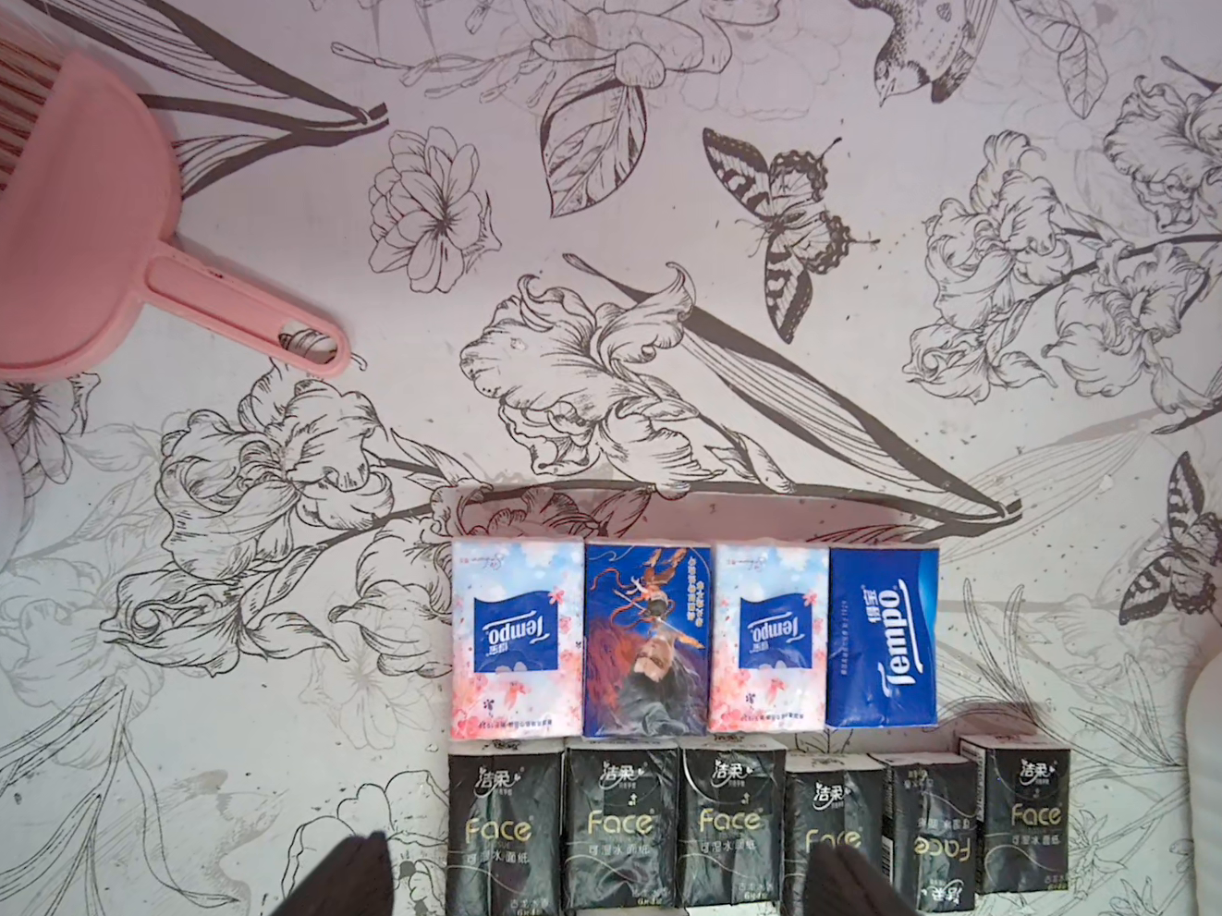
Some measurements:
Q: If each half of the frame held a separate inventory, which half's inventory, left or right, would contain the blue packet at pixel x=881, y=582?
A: right
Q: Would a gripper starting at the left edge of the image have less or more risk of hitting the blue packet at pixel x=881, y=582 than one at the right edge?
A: less
